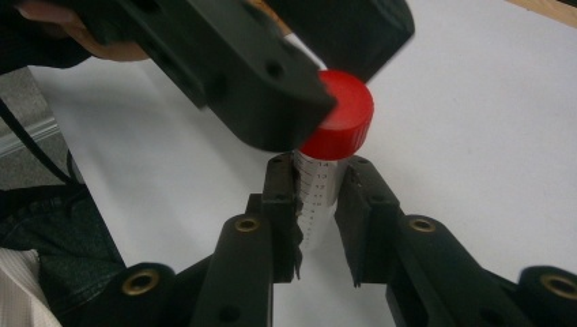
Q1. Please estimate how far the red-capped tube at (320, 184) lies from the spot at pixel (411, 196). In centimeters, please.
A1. Just about 15.7cm.

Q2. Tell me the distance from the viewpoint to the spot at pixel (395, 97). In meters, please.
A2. 0.277m or so.

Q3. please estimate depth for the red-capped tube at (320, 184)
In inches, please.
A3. Looks like 3.4in.

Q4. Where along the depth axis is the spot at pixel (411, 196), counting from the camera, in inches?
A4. The depth is 8.6in.

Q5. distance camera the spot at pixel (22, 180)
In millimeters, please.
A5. It's roughly 963mm from the lens.

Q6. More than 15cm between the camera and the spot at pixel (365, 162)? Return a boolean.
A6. false

